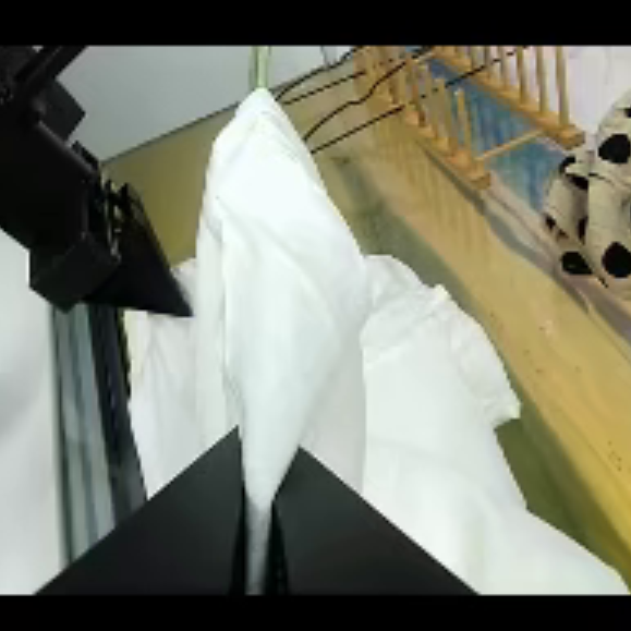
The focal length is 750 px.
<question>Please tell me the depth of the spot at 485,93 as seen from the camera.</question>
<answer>93.1 cm</answer>
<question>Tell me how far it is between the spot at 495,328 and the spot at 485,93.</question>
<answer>40.3 cm</answer>
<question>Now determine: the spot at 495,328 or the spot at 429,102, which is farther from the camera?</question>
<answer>the spot at 429,102</answer>
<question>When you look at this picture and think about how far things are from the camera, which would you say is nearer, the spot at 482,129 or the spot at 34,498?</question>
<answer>the spot at 34,498</answer>
